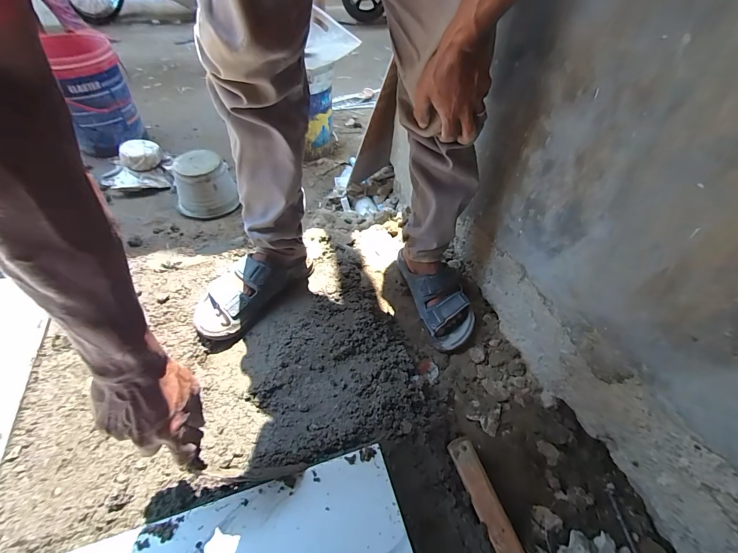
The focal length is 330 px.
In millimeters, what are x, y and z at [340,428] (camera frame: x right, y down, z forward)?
(-44, 236, 511)

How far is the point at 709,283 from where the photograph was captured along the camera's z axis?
340mm

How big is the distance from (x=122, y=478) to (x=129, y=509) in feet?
0.139

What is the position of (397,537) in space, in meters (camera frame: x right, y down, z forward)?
(0.036, 0.332, 0.417)

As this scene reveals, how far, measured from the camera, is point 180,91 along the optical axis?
191.0 cm

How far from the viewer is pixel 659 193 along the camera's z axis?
1.205 ft

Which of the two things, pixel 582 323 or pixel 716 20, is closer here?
pixel 716 20

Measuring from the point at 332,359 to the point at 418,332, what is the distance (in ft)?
0.692

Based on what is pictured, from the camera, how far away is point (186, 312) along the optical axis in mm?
642

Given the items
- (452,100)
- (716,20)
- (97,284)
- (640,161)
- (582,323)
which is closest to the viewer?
(97,284)

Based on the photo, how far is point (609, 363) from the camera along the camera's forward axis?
1.546 feet

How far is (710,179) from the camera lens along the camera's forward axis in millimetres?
324

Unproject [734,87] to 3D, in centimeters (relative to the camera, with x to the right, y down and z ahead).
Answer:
(33.0, -17.0, 29.6)

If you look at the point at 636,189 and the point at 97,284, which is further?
the point at 636,189

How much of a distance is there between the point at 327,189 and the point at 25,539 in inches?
47.76

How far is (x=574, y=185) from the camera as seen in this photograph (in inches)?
18.47

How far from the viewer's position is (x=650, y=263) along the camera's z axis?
0.391 metres

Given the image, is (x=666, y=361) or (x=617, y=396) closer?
(x=666, y=361)

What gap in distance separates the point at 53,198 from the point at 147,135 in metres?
1.670

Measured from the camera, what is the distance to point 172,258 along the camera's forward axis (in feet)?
2.511

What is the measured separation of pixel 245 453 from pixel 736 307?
0.609m

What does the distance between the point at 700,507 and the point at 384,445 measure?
15.28 inches

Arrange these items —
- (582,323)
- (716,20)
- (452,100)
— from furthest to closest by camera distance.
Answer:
(582,323), (452,100), (716,20)
